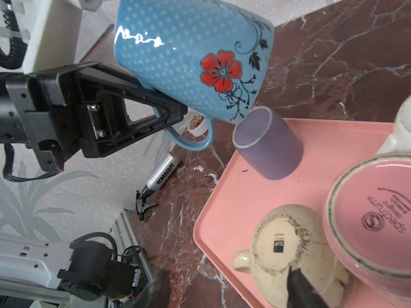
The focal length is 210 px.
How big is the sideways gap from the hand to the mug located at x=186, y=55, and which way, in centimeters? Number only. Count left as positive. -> +2.4
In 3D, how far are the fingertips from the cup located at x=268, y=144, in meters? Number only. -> 0.226
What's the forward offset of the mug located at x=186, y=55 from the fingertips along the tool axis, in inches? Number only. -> 3.8
